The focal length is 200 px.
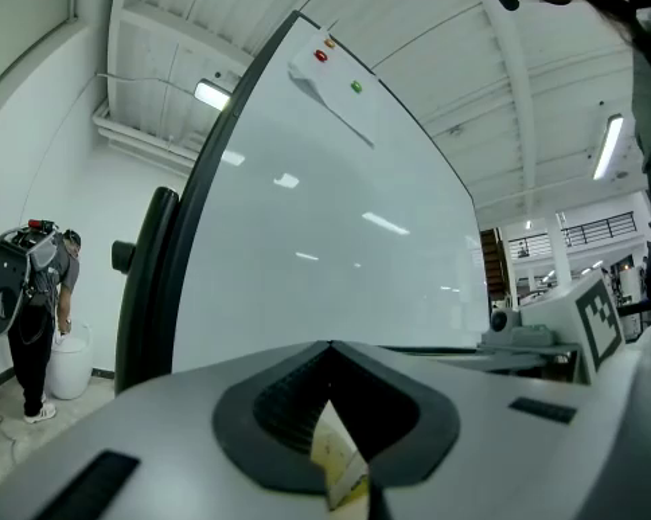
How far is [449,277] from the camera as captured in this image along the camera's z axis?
0.503 m

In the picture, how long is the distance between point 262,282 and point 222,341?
0.204 ft

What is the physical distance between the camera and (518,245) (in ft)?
10.677

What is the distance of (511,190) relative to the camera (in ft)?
7.705

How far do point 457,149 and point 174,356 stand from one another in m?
2.833

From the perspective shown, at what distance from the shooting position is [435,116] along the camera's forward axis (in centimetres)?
160.2

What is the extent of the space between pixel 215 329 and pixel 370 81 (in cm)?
62.8

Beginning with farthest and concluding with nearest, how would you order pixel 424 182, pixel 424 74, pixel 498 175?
1. pixel 498 175
2. pixel 424 74
3. pixel 424 182

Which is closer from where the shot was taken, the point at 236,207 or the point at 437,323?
the point at 236,207

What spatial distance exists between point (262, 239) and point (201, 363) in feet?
0.394

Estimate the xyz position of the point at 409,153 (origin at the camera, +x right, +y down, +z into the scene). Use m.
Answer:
(0.219, -0.275, 0.464)

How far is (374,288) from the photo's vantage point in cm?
28.8

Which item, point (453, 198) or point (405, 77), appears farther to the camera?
point (405, 77)

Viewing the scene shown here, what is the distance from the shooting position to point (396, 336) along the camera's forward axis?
1.014 ft

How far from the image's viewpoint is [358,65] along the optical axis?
397 mm

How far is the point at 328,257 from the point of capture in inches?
9.45

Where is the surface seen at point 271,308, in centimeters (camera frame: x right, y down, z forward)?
(-5.1, 4.6, 18.6)

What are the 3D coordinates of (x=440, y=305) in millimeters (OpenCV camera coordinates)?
(271, 112, 439)

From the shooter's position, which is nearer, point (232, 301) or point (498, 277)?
point (232, 301)

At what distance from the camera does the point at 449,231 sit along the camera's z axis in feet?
1.858

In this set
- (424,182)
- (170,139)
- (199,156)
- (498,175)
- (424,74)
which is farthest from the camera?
(498,175)

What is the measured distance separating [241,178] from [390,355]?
7.53 inches

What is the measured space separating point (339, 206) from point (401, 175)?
23.3cm
